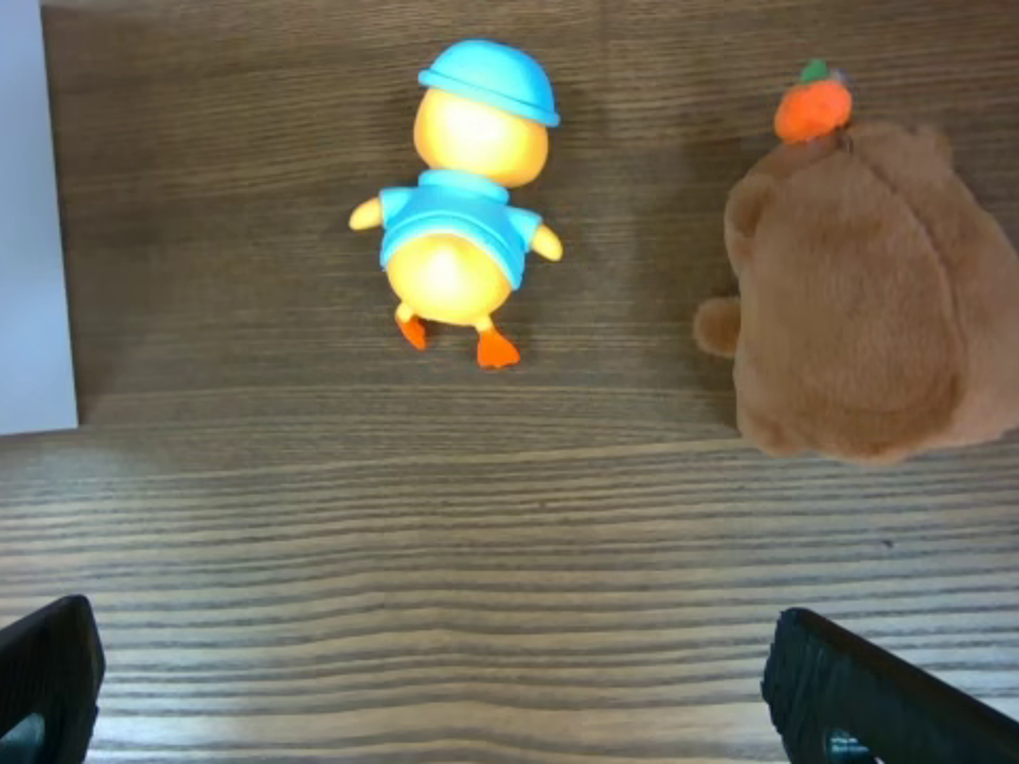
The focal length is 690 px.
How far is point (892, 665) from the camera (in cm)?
7.3
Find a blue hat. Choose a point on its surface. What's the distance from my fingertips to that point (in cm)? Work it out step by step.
Where the fingertips would meet: at (444, 633), depth ~ 9.5 cm
Blue hat: at (482, 71), depth ~ 24.1 cm
Ahead = object depth - fingertip depth = 24.1 - 9.5 = 14.6 cm
Right of the fingertips ~ 1.3 cm
Down from the fingertips ~ -14.3 cm
Total distance = sqrt(ahead**2 + right**2 + down**2) = sqrt(14.6**2 + 1.3**2 + (-14.3)**2) = 20.5 cm
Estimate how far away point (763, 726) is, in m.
0.27
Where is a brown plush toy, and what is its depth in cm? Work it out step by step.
Location: (879, 330)
Edges: (794, 453), (954, 172)
Size in the image = sqrt((954 - 794)**2 + (453 - 172)**2) = 323 px
Actual size ~ 9.7 cm
Distance from the camera = focal length * actual size / size in the image = 690 * 9.7 / 323 = 20.7 cm
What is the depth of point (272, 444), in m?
0.29
